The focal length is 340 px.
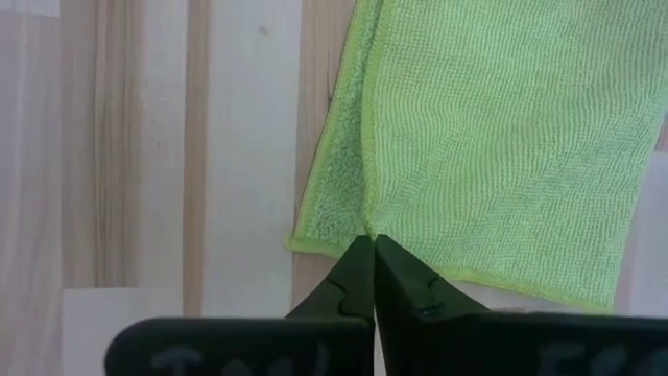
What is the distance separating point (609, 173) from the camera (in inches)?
6.47

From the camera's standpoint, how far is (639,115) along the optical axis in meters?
0.163

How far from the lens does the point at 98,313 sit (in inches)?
5.20

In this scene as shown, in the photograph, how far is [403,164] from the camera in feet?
0.481

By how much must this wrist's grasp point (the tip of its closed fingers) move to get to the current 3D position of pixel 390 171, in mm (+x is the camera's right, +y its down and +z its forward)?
(13, -26, 37)

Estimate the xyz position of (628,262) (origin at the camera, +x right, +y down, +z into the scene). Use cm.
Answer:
(15.3, 3.8, 17.6)

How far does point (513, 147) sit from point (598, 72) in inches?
2.25

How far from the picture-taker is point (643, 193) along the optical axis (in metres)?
0.174

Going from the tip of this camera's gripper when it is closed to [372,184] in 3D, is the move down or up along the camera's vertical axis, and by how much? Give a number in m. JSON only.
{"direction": "up", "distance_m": 0.021}

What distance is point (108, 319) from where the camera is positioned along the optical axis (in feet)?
0.436

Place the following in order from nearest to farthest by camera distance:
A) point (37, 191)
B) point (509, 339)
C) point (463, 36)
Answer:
1. point (509, 339)
2. point (37, 191)
3. point (463, 36)

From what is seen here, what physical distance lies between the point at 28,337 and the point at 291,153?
0.402 feet

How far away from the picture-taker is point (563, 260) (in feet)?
0.540

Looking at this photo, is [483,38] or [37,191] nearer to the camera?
[37,191]

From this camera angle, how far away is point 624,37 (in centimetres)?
15.9

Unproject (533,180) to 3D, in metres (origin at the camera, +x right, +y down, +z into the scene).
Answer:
(0.092, -0.005, 0.157)

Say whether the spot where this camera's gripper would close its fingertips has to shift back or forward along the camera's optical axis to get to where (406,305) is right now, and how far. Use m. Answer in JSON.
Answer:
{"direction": "back", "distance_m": 0.041}

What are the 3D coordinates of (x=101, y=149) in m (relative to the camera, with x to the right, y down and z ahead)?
(-0.089, -0.015, 0.129)

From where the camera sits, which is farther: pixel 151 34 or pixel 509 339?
pixel 151 34

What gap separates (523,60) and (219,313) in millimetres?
174

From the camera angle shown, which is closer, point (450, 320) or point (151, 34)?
point (450, 320)

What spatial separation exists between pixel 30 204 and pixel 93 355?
63 mm

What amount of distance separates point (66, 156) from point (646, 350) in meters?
0.165

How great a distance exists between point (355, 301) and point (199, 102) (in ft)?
0.348

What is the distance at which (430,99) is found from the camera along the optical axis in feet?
0.488

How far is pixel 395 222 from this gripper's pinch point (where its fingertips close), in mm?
43

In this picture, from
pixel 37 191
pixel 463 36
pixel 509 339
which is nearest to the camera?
pixel 509 339
